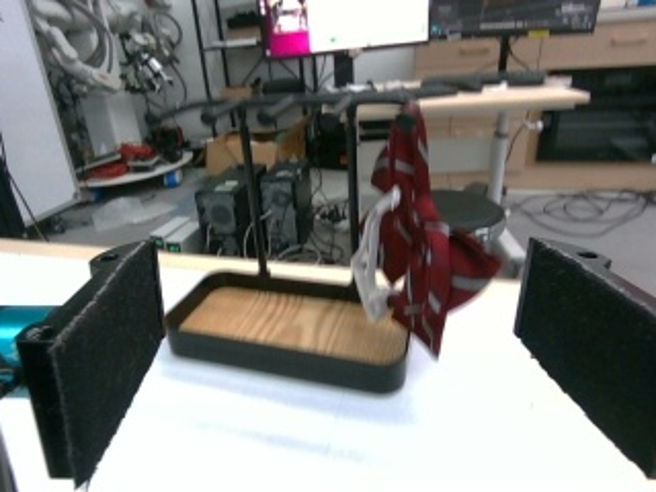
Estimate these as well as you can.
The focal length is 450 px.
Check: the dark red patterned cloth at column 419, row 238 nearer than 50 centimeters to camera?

yes

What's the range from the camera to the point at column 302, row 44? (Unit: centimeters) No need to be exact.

about 155 centimeters

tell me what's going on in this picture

a black rack with a wooden-floored base stands on a white table between two dark gripper pads, with a dark red patterned cloth and a whitish one hanging from it and a cluttered lab with computers and desks behind.

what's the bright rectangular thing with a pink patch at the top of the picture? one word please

screen

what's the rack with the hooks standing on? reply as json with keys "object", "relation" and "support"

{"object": "rack", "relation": "on", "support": "white table"}

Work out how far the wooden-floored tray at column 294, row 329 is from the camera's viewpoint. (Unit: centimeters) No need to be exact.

about 38 centimeters

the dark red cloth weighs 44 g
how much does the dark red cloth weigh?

the dark red cloth weighs 44 g.

